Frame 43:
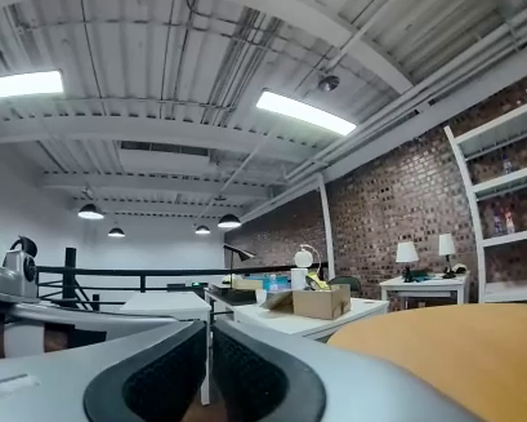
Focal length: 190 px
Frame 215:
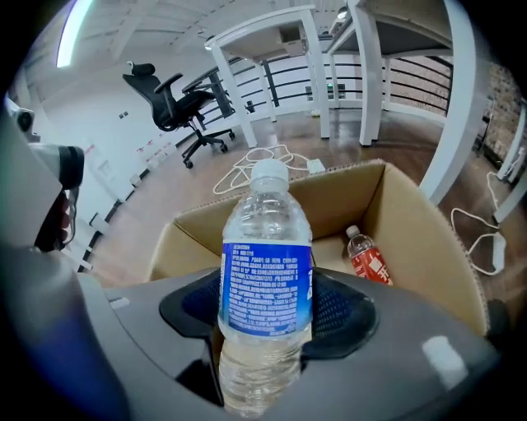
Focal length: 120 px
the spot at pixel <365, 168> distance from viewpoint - 0.15 m.
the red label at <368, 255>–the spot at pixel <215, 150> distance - 1.29 m.
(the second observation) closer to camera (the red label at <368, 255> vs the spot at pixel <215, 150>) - The red label at <368, 255>.
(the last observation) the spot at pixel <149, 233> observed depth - 0.56 m.
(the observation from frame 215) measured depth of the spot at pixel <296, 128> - 0.92 m.
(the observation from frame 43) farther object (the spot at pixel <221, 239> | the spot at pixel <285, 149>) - The spot at pixel <221, 239>.
